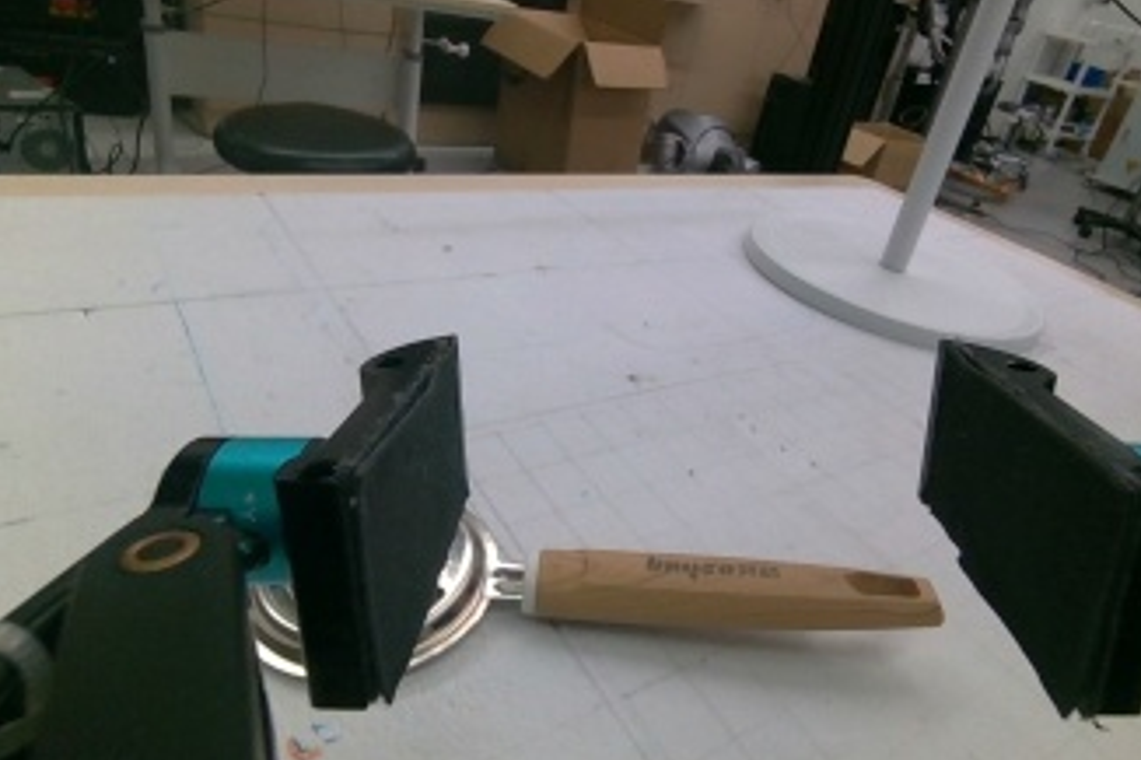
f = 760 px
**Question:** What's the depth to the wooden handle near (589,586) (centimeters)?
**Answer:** 21.7 centimeters

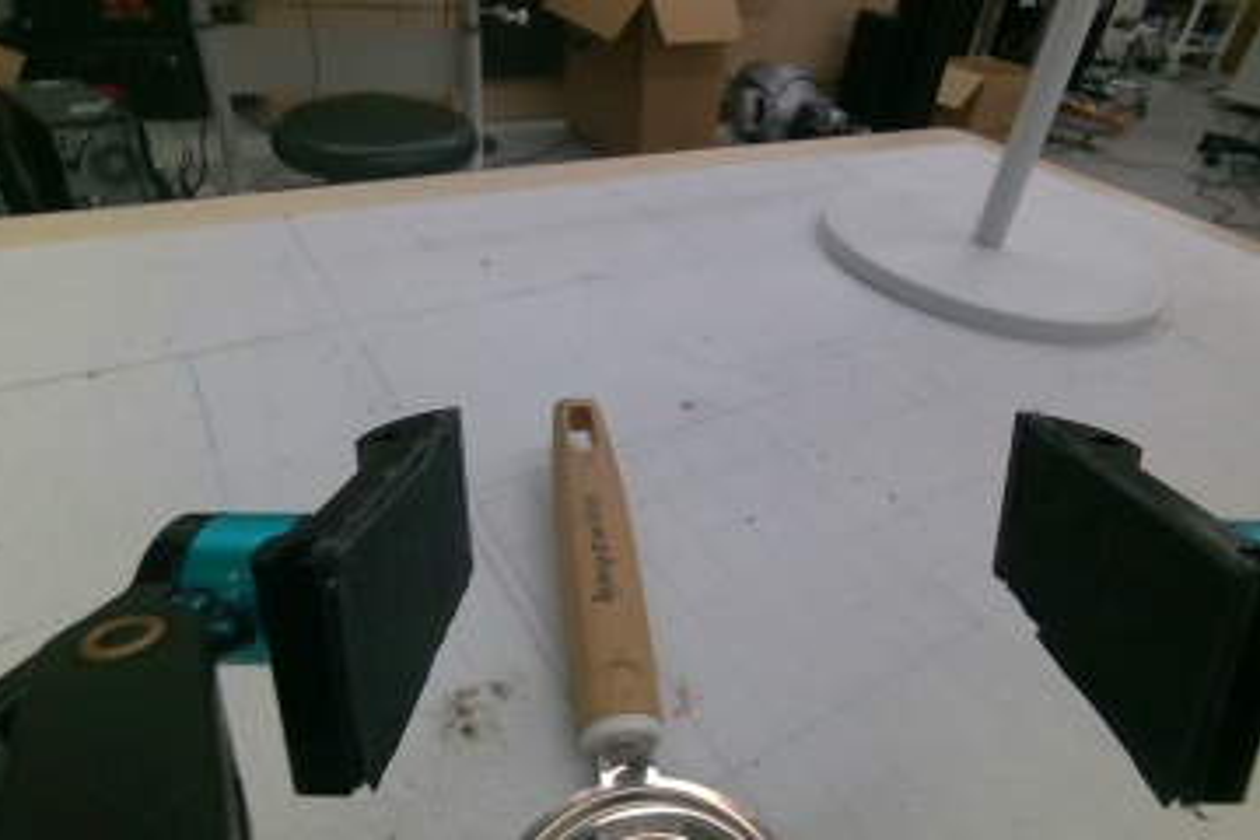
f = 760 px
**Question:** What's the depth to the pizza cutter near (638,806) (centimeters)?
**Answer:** 17.9 centimeters

